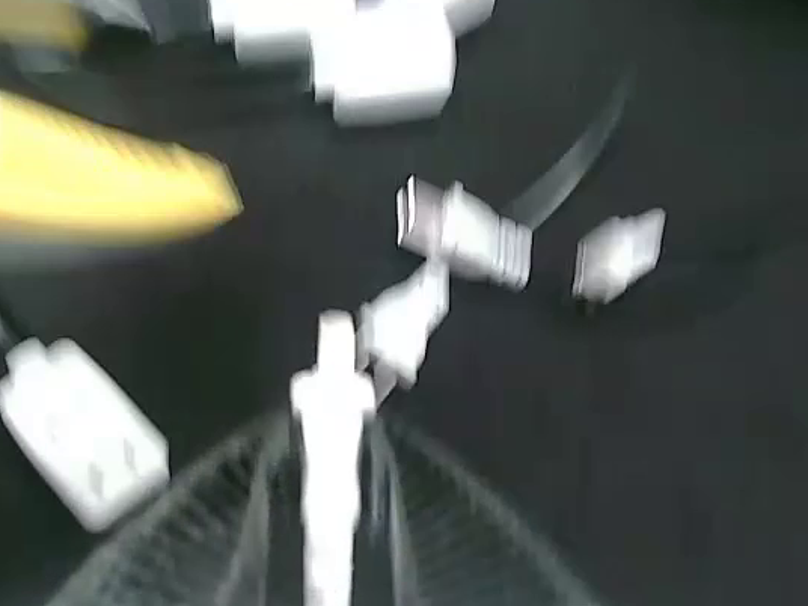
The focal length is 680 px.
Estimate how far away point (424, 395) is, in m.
0.26
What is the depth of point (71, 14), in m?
0.17
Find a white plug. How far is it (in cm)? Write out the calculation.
Position in the image: (73, 422)
Edge pixels: (13, 348), (140, 501)
Size in pixels = sqrt((140 - 13)^2 + (501 - 348)^2) = 199 px
Physical size: about 6.6 cm
Depth = focal length * physical size / size in pixels = 680 * 6.6 / 199 = 22.6 cm
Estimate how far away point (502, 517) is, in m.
0.10
